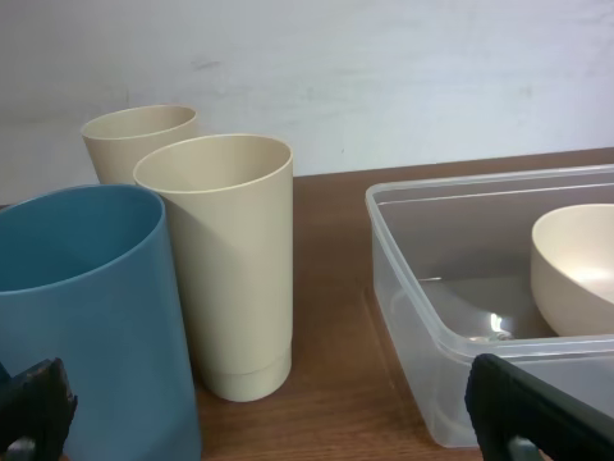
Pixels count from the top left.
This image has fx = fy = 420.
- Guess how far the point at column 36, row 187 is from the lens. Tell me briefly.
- 59.5 cm or so.
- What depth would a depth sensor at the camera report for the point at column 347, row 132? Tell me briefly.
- Estimated at 63.0 cm.
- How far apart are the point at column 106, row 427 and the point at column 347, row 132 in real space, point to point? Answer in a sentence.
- The distance is about 52.7 cm.
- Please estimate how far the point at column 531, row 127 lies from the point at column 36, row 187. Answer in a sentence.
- I get 76.3 cm.
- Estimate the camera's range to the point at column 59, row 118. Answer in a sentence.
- I'd estimate 55.7 cm.
